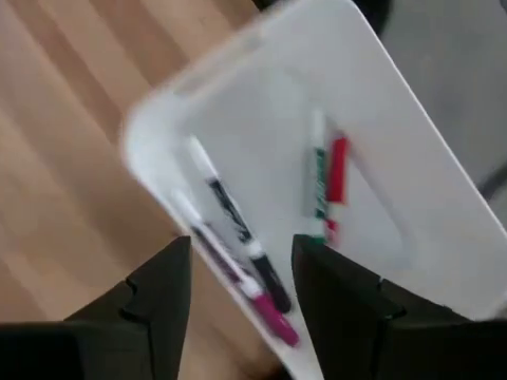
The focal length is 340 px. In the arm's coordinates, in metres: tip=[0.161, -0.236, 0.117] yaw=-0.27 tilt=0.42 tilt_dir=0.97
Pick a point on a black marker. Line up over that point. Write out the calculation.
Black marker: pixel (223, 206)
Going straight down, the gripper lands at: (202, 223)
Offset right in the image ~ 0.014 m
Offset up in the image ~ 0.012 m
Image right, in the arm's axes = (cos(yaw), sin(yaw)) = (cos(-0.27), sin(-0.27)) = (0.964, -0.267)
Image up, in the arm's axes = (-sin(yaw), cos(yaw)) = (0.267, 0.964)
Move = offset right * image right + offset up * image up = 0.014 * (0.964, -0.267) + 0.012 * (0.267, 0.964) = (0.017, 0.008) m
Target = tip + move = (0.161, -0.236) + (0.017, 0.008) = (0.178, -0.228) m
Distance to move = sqrt(0.017**2 + 0.008**2) = 0.019 m
Lined up before the move (within 0.02 m)? 0.019 < 0.02, so yes
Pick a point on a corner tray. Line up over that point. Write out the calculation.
Corner tray: pixel (418, 148)
Going straight down, the gripper lands at: (202, 223)
Offset right in the image ~ 0.115 m
Offset up in the image ~ 0.045 m
Image right, in the arm's axes = (cos(yaw), sin(yaw)) = (cos(-0.27), sin(-0.27)) = (0.964, -0.267)
Image up, in the arm's axes = (-sin(yaw), cos(yaw)) = (0.267, 0.964)
Move = offset right * image right + offset up * image up = 0.115 * (0.964, -0.267) + 0.045 * (0.267, 0.964) = (0.123, 0.013) m
Target = tip + move = (0.161, -0.236) + (0.123, 0.013) = (0.284, -0.223) m
Distance to move = sqrt(0.123**2 + 0.013**2) = 0.124 m
Lined up before the move (within 0.02 m)? 0.124 >= 0.02, so no
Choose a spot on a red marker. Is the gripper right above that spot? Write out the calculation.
Red marker: pixel (337, 173)
Going straight down, the gripper lands at: (202, 223)
Offset right in the image ~ 0.091 m
Offset up in the image ~ 0.035 m
Image right, in the arm's axes = (cos(yaw), sin(yaw)) = (cos(-0.27), sin(-0.27)) = (0.964, -0.267)
Image up, in the arm's axes = (-sin(yaw), cos(yaw)) = (0.267, 0.964)
Move = offset right * image right + offset up * image up = 0.091 * (0.964, -0.267) + 0.035 * (0.267, 0.964) = (0.097, 0.009) m
Target = tip + move = (0.161, -0.236) + (0.097, 0.009) = (0.258, -0.227) m
Distance to move = sqrt(0.097**2 + 0.009**2) = 0.097 m
Lined up (within 0.02 m)? 0.097 >= 0.02, so no
